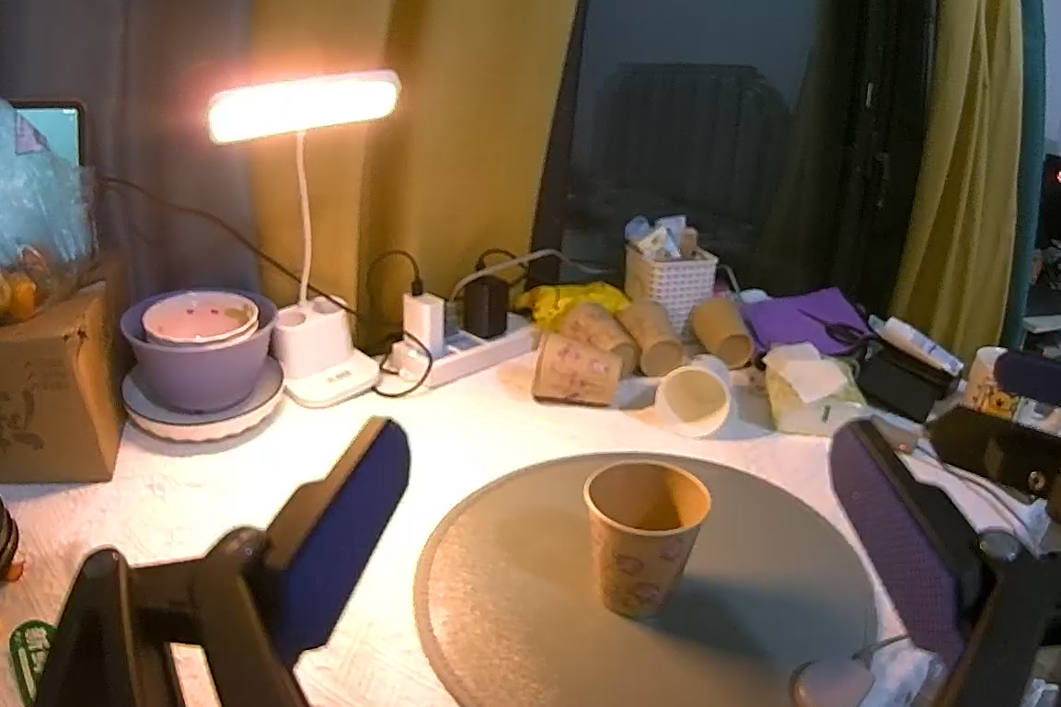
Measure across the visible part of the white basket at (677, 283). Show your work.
True size: about 11.6 cm
Opposite edges: (625, 290), (712, 294)
Size in the image = sqrt((712 - 625)^2 + (294 - 290)^2) = 87 px
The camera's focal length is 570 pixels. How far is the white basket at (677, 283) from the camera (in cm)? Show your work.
Depth = focal length * true size / size in the image = 570 * 11.6 / 87 = 76.0 cm
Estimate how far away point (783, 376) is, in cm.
55.5
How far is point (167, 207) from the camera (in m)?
0.435
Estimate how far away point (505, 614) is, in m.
0.292
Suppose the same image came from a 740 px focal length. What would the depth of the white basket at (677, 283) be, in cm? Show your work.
Depth = focal length * true size / size in the image = 740 * 11.6 / 87 = 98.7 cm
